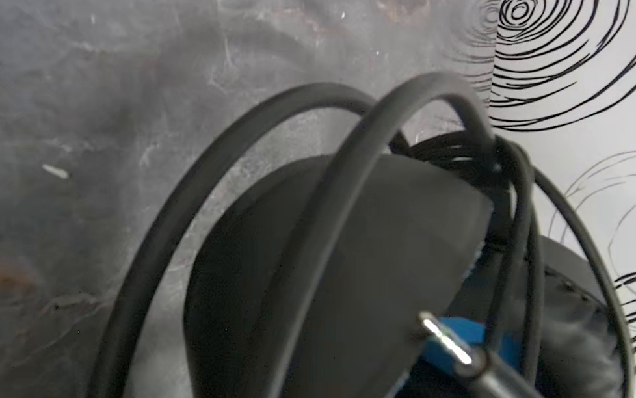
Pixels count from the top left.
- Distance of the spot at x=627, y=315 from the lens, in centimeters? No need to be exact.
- 63 centimeters
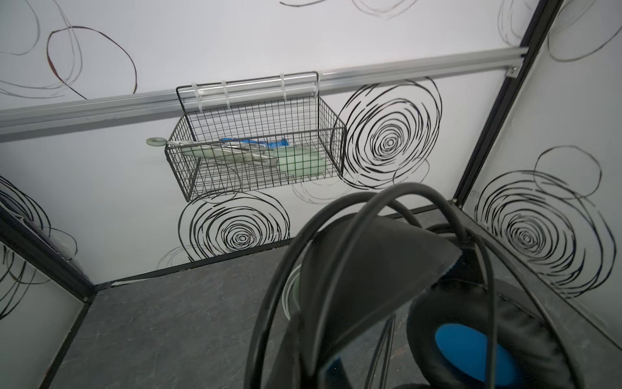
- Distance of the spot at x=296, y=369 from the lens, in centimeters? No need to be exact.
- 6 centimeters
